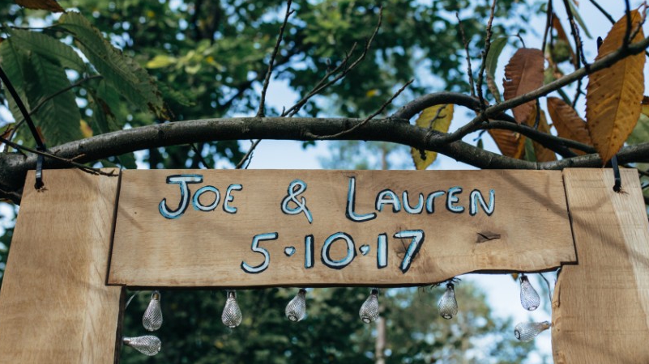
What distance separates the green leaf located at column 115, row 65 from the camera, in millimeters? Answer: 1204
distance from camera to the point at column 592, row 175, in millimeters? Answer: 1101
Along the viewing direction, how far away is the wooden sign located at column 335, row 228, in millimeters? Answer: 1064
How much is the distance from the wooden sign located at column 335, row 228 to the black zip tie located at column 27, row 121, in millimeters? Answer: 370
